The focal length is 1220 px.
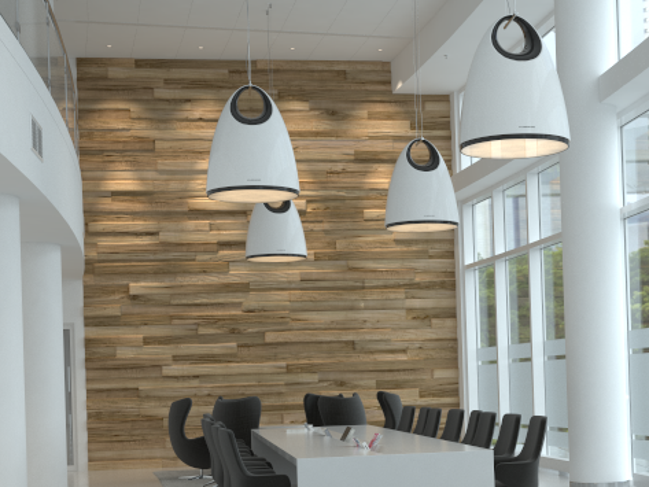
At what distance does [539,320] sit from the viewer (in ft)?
56.5

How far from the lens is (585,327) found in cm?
1319

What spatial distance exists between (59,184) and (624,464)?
671 cm

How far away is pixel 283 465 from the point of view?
15.3m

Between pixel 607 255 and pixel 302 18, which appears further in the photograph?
pixel 302 18

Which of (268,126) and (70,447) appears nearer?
(268,126)

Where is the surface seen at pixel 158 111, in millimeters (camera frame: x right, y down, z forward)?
(-2685, -2122, 20576)

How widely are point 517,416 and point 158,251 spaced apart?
11.0 metres

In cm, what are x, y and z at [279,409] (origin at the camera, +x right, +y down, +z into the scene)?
(-75, 275, 2014)

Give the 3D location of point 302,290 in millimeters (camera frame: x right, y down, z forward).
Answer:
(-359, 785, 20451)

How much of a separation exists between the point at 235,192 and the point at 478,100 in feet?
9.83

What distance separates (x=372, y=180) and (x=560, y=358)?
5552 millimetres

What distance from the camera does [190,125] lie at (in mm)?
20640

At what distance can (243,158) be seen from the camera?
11.4 metres

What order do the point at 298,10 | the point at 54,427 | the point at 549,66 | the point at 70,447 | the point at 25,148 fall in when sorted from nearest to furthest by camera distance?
the point at 549,66, the point at 25,148, the point at 54,427, the point at 298,10, the point at 70,447

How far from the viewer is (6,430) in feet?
36.5

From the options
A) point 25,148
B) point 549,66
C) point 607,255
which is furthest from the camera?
point 607,255

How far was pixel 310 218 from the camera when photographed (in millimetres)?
20589

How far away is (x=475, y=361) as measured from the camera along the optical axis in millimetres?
20217

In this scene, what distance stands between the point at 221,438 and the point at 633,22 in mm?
7536

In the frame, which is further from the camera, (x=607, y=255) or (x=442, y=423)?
(x=442, y=423)

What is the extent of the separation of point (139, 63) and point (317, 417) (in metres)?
6.59

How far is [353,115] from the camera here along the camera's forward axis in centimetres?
2085
